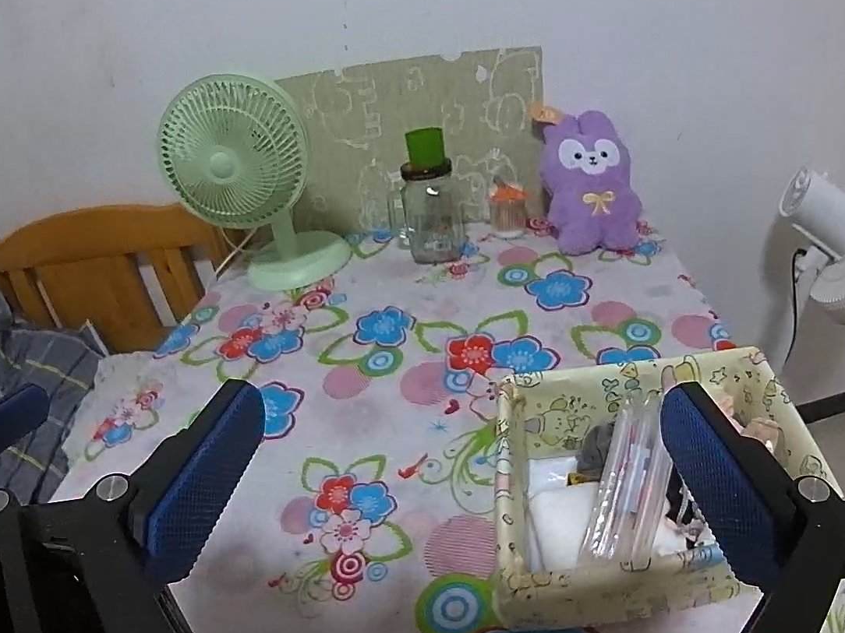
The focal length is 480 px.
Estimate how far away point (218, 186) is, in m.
0.548
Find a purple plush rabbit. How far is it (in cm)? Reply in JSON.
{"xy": [584, 170], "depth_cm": 65.3}
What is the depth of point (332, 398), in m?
0.453
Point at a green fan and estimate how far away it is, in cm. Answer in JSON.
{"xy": [233, 149], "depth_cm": 52.8}
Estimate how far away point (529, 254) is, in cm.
67.6
